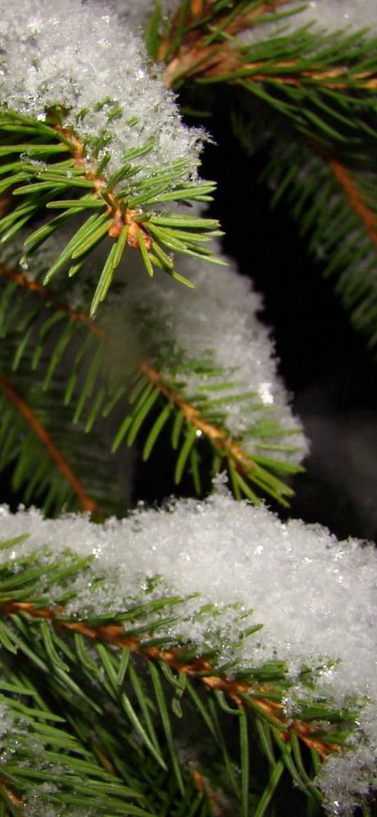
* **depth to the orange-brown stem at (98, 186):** 22 centimetres
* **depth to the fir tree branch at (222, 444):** 27 centimetres
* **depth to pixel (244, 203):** 32 centimetres
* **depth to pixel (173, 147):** 23 centimetres
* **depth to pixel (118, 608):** 24 centimetres
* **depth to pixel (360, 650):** 22 centimetres
